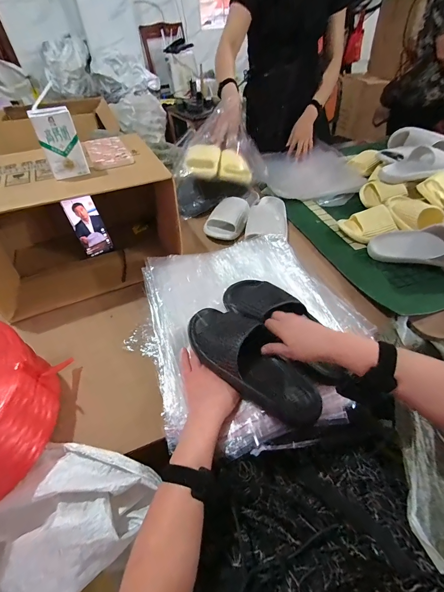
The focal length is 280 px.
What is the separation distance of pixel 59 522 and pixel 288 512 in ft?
1.096

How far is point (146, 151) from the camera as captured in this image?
2.145ft

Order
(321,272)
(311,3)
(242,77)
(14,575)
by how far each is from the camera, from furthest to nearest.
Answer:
(242,77), (311,3), (321,272), (14,575)

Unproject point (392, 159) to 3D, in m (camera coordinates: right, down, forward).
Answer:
(0.612, -0.492, 1.001)

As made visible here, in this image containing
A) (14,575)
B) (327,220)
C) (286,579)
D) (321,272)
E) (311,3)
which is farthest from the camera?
(311,3)

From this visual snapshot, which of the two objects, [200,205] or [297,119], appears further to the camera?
[297,119]

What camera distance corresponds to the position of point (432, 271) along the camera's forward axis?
702 mm

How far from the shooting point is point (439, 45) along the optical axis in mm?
1254

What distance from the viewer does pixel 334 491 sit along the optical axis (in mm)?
474

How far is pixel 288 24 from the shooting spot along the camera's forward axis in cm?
103.1

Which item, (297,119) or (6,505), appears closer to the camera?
(6,505)

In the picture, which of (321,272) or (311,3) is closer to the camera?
(321,272)

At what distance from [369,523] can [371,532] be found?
11 mm

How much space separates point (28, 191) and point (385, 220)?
2.859 ft

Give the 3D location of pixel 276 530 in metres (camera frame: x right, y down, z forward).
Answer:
(0.078, 0.334, 0.398)

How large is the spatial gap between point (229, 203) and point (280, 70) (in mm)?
731

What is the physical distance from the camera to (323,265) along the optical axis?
2.436 feet

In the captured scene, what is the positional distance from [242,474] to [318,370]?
24.2cm

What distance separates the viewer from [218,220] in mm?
830

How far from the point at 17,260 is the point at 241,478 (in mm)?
768

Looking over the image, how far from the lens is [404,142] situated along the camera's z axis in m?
1.070

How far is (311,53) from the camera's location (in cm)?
108.6

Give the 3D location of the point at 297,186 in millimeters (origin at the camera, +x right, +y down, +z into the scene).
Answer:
(265, -383, 975)
